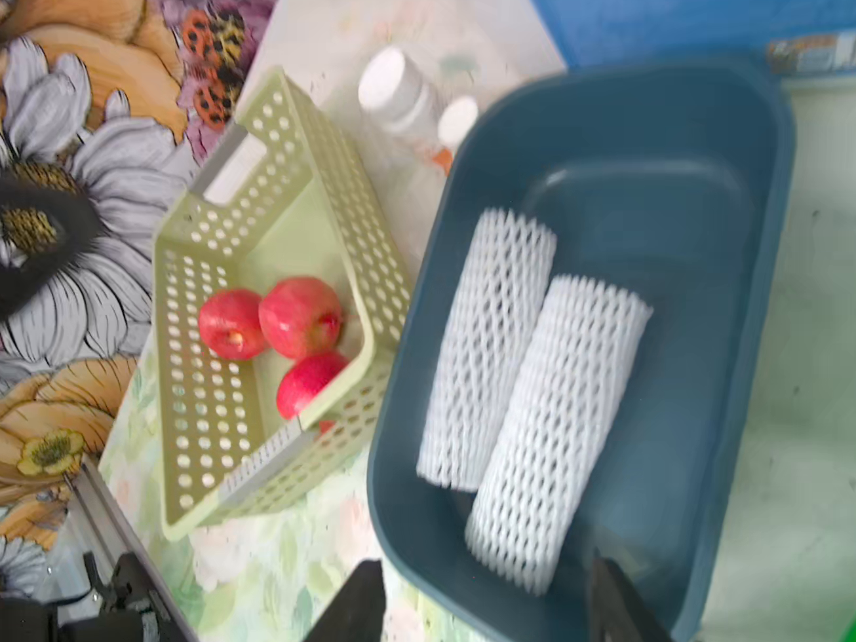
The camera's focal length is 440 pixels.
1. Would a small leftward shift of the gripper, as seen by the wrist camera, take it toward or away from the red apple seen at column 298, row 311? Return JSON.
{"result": "toward"}
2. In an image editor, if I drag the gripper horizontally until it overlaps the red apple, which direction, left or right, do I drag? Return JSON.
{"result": "left"}
